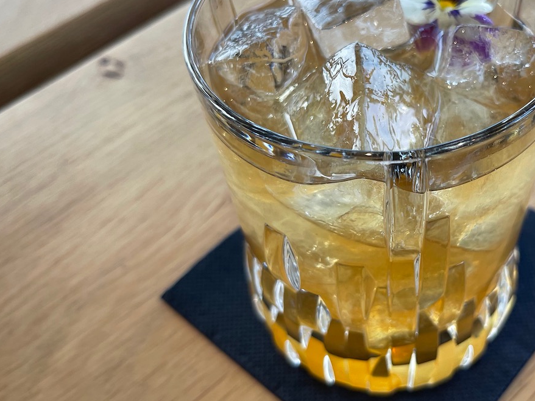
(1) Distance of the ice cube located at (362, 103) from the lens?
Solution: 0.215 m.
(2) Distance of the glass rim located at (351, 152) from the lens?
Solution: 0.191 m.
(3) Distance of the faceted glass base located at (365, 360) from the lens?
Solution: 0.250 m.
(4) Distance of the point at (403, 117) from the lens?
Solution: 0.217 m.
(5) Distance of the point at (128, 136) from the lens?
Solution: 0.313 m.
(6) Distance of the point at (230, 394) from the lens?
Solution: 0.256 m.
